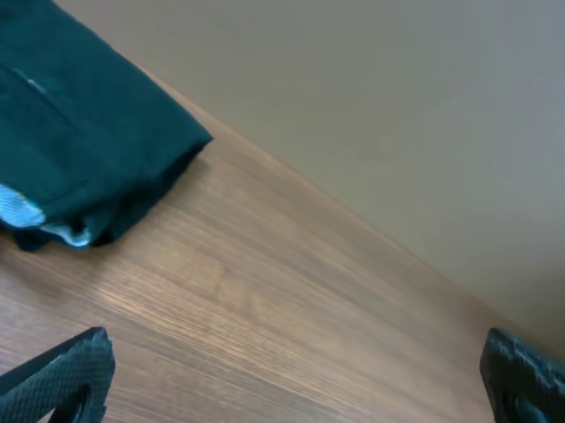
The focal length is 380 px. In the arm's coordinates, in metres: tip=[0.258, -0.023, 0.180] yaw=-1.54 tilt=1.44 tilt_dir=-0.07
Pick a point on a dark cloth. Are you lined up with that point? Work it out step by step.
Dark cloth: at (45, 109)
Where the gripper would land if it went straight down: below the image
Gap right in the image: about -0.136 m
Gap up in the image: about 0.214 m
Image right, in the arm's axes = (cos(yaw), sin(yaw)) = (cos(-1.54), sin(-1.54)) = (0.031, -1.000)
Image up, in the arm's axes = (-sin(yaw), cos(yaw)) = (1.000, 0.031)
Move = gap right * image right + gap up * image up = -0.136 * (0.031, -1.000) + 0.214 * (1.000, 0.031) = (0.210, 0.143) m
Goal = tip + move = (0.258, -0.023) + (0.210, 0.143) = (0.468, 0.120) m
Distance to move = sqrt(0.210^2 + 0.143^2) = 0.254 m
Lined up (within 0.02 m)? 0.254 >= 0.02, so no
